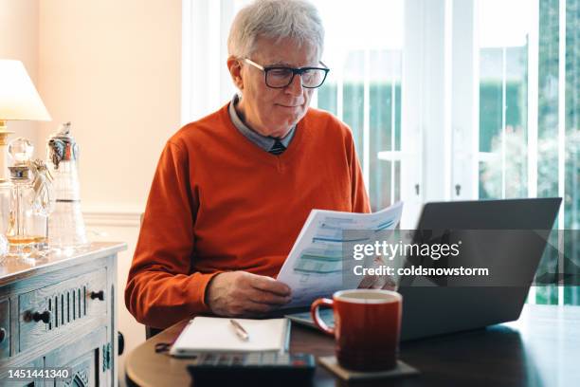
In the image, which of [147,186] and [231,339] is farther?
[147,186]

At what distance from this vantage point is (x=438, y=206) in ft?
2.91

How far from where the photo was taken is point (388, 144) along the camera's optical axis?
292cm

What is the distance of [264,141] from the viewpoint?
5.22ft

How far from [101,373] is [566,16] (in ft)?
7.46

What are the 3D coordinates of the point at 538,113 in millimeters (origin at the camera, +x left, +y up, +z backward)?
(-1044, 336, -2779)

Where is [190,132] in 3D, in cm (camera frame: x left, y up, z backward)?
(24, 15, -160)

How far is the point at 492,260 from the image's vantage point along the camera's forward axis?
3.29 feet

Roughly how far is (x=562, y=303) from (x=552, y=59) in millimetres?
1031

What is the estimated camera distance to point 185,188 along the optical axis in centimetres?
152

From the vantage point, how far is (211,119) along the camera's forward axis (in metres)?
1.64

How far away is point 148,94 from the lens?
283 cm

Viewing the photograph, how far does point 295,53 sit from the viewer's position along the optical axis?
150 centimetres

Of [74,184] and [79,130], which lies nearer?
[74,184]

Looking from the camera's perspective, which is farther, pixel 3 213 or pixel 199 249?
pixel 3 213

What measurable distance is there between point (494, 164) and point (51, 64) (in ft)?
6.49

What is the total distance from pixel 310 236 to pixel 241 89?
663mm

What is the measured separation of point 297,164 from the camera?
160cm

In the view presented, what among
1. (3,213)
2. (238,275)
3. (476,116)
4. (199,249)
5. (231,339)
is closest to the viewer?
(231,339)

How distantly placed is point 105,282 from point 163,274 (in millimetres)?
811

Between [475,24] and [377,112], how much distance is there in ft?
1.81

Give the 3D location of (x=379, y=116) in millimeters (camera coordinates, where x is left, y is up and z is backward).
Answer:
(-397, 342, -2936)

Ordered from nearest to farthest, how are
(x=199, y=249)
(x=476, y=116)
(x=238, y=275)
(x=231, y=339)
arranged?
(x=231, y=339) → (x=238, y=275) → (x=199, y=249) → (x=476, y=116)
